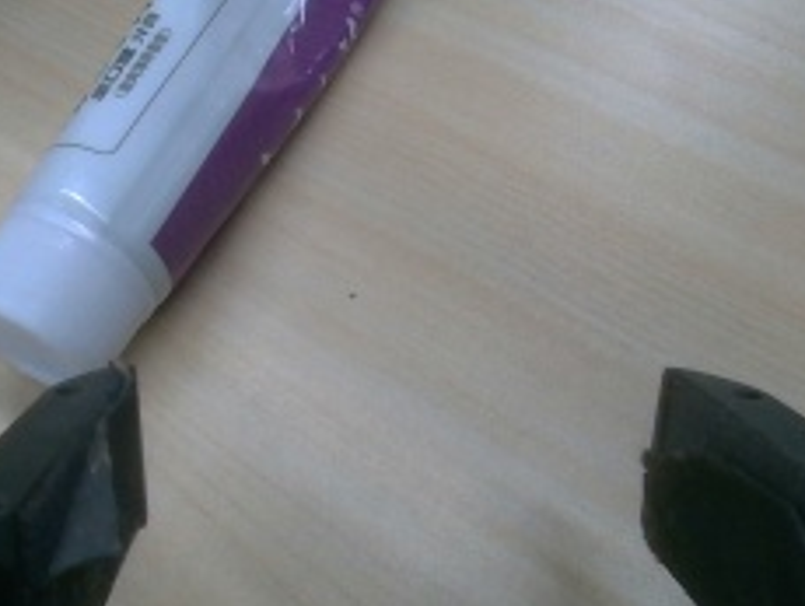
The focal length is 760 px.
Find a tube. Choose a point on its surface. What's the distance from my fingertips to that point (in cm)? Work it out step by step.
Where the fingertips would meet: at (384, 404), depth ≈ 11.2 cm
Tube: at (236, 47), depth ≈ 14.2 cm
Ahead = object depth - fingertip depth = 14.2 - 11.2 = 3.0 cm
Right of the fingertips ≈ -2.5 cm
Down from the fingertips ≈ -6.5 cm
Distance = √(ahead² + right² + down²) = √(3.0² + (-2.5)² + (-6.5)²) = 7.6 cm
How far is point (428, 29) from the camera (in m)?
0.18
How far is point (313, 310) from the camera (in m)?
0.15
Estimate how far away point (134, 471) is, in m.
0.09
